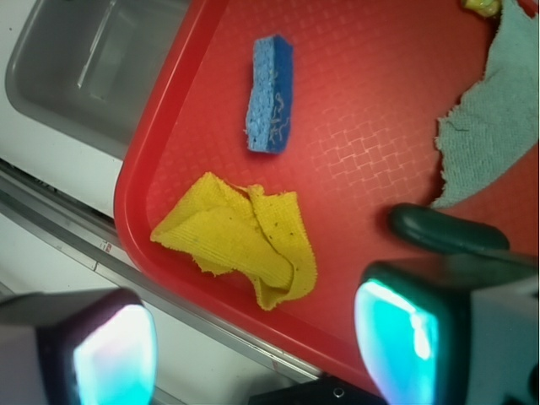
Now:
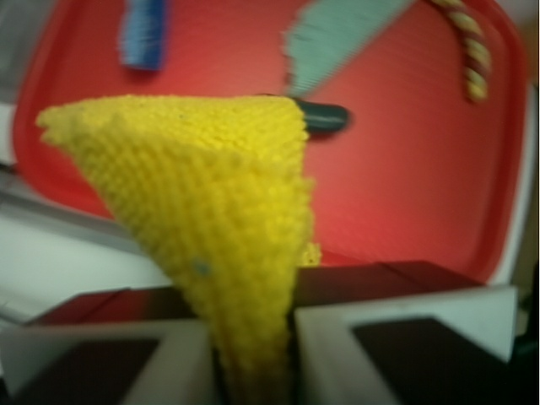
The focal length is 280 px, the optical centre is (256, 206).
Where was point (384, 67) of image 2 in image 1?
out of view
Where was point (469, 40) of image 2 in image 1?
out of view
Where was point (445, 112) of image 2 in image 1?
out of view
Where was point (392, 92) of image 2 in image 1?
out of view
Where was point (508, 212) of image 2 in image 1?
out of view
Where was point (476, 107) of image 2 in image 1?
out of view
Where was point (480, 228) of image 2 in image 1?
out of view
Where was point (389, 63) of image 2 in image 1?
out of view
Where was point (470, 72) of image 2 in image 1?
out of view
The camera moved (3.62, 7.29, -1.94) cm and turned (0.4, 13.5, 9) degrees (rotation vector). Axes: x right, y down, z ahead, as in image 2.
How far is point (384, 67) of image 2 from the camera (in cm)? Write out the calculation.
Match in image 1: out of view, so can't triangulate
Estimated depth ≈ 21.4 cm
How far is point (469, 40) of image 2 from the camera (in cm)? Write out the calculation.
Match in image 1: out of view, so can't triangulate
Estimated depth ≈ 22.8 cm
